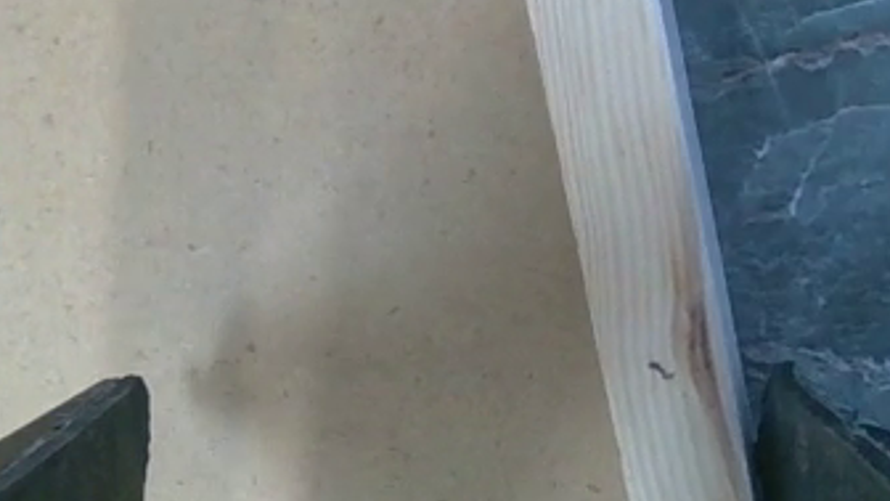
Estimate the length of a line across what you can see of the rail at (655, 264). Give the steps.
Physical size ≈ 1.7 cm
Endpoints: (583, 279), (716, 252)
Apparent size = √((716 - 583)² + (279 - 252)²) = 136 px
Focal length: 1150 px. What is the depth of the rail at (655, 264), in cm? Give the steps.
Distance from the camera = focal length · physical size / apparent size = 1150 · 1.7 / 136 = 14.4 cm
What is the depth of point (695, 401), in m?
0.147
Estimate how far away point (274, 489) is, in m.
0.176
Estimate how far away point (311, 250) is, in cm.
16.9
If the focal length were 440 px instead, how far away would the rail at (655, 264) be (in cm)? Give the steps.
Distance from the camera = focal length · physical size / apparent size = 440 · 1.7 / 136 = 5.5 cm
